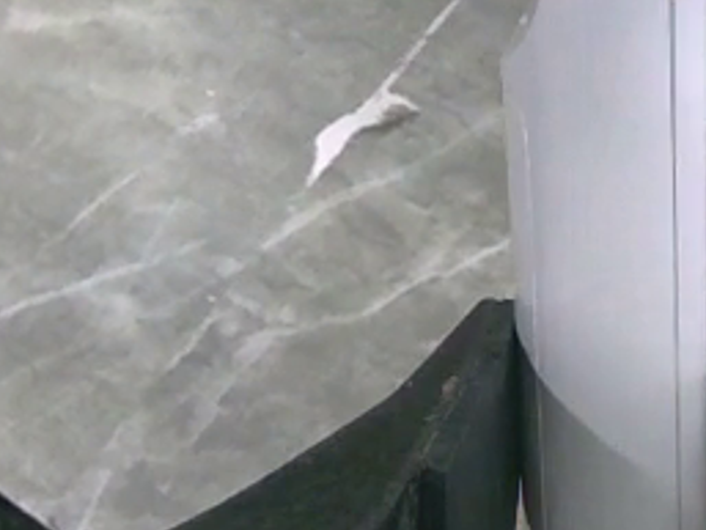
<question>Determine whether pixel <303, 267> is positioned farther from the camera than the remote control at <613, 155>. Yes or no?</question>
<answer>Yes</answer>
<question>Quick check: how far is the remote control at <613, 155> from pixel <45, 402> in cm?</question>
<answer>23.2 cm</answer>
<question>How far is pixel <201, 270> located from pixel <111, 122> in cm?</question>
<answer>4.5 cm</answer>
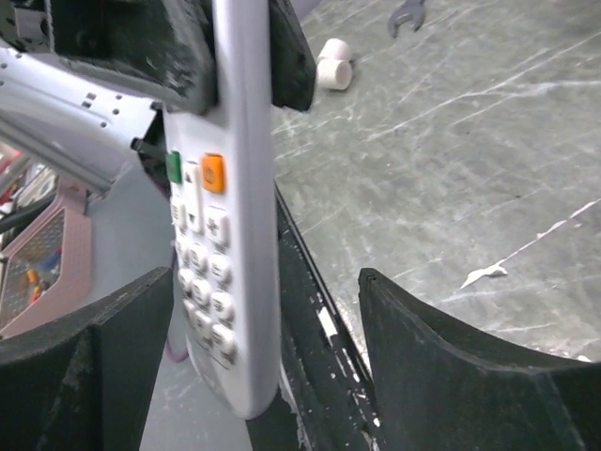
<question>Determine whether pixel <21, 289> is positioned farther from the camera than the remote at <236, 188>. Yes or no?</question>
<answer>Yes</answer>
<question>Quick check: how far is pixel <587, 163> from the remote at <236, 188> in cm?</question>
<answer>32.6 cm</answer>
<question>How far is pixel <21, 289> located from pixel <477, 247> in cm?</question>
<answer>77.1 cm</answer>
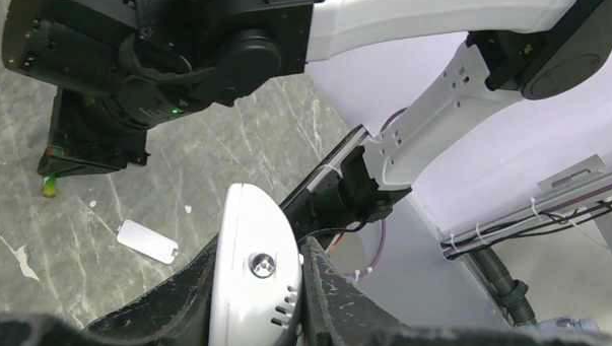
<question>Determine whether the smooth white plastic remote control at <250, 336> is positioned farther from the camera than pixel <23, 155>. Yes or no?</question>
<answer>No</answer>
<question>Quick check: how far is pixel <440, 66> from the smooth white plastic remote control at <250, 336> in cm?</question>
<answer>75.7 cm</answer>
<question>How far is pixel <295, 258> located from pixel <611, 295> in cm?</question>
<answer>113.3 cm</answer>
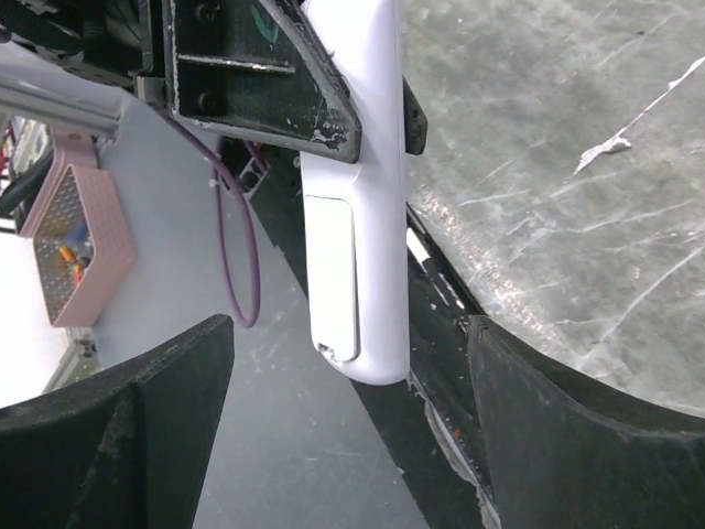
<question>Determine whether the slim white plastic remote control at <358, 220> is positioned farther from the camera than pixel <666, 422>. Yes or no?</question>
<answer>Yes</answer>
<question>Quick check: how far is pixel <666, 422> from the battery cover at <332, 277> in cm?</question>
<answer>12.3 cm</answer>
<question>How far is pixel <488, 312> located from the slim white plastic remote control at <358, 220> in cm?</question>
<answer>19.1 cm</answer>
